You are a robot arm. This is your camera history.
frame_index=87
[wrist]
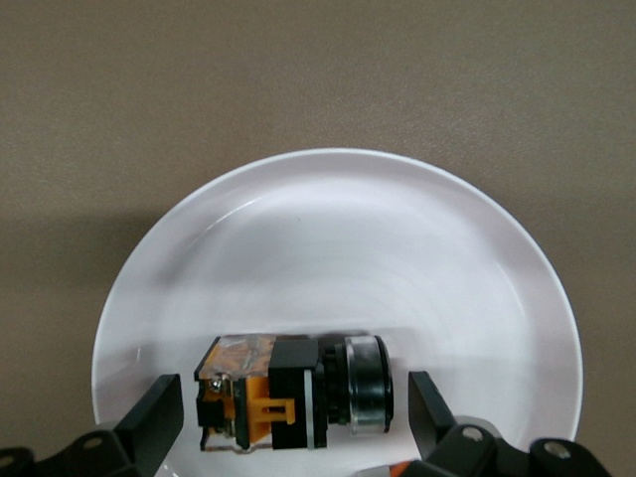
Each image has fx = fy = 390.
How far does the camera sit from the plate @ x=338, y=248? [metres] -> about 0.153 m
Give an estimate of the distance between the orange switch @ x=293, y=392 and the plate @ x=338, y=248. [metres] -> about 0.056 m
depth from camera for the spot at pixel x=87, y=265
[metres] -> about 0.159 m
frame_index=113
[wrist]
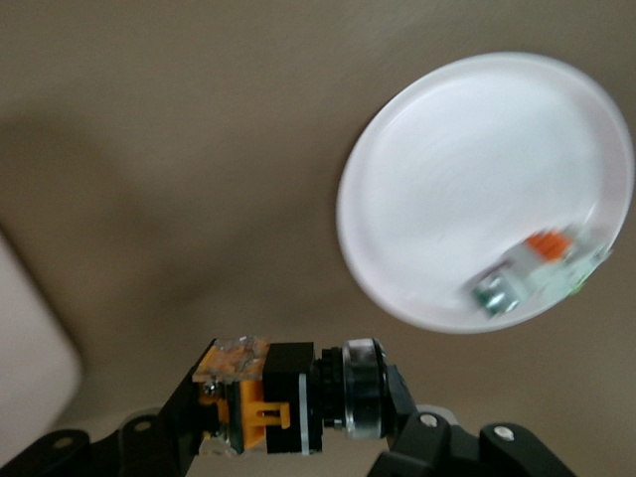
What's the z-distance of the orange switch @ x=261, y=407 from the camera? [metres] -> about 0.121 m
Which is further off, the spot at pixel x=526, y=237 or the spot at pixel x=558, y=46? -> the spot at pixel x=526, y=237
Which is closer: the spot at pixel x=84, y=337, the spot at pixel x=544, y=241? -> the spot at pixel x=544, y=241
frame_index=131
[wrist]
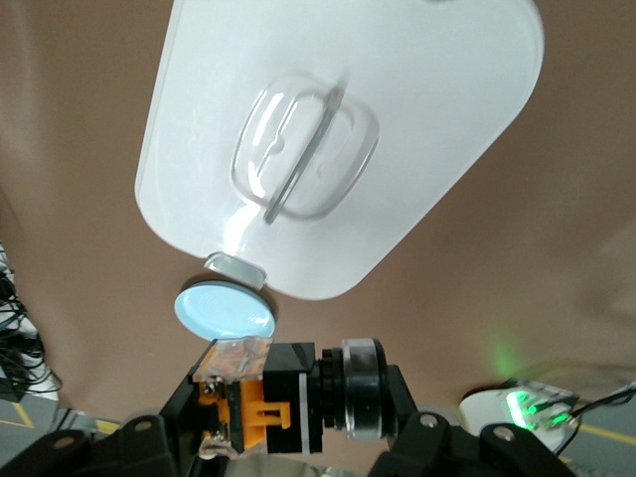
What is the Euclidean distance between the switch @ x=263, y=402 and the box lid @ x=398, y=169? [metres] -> about 0.233 m
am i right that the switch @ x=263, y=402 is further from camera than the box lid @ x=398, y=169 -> no
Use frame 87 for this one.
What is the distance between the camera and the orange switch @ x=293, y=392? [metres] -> about 0.126 m
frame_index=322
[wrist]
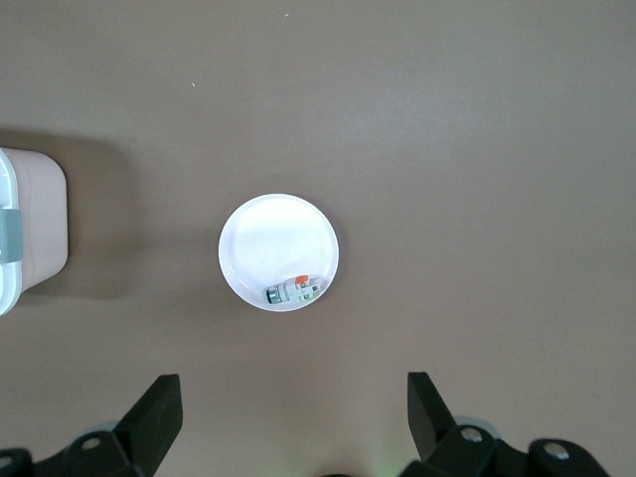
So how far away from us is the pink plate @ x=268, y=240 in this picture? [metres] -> about 0.598 m
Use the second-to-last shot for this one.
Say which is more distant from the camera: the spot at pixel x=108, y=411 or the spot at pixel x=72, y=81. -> the spot at pixel x=108, y=411
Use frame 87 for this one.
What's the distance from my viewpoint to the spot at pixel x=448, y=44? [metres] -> about 0.147 m
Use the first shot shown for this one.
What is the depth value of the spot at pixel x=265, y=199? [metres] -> about 0.147 m
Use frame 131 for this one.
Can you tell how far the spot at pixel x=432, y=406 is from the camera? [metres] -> about 0.905 m
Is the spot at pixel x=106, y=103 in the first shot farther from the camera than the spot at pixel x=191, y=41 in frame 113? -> no
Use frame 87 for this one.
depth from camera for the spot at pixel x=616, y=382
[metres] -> about 0.163 m
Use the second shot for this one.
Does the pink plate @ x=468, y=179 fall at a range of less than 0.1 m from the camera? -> no
